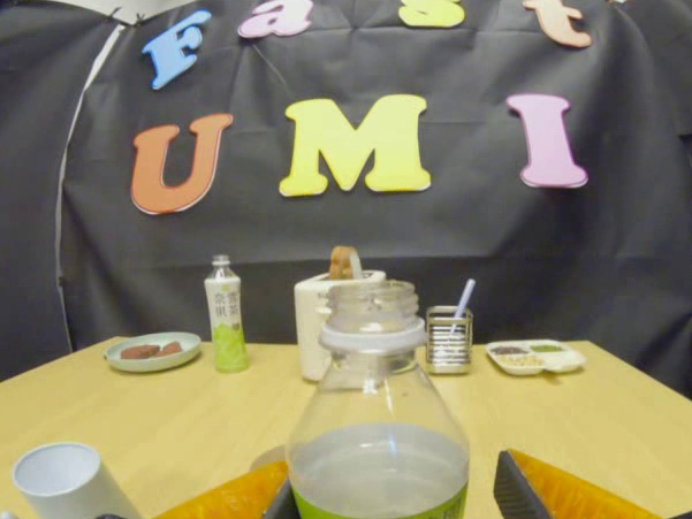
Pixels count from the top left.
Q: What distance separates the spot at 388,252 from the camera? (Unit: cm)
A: I'd estimate 78.1 cm.
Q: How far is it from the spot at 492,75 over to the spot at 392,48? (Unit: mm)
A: 268 mm or so.
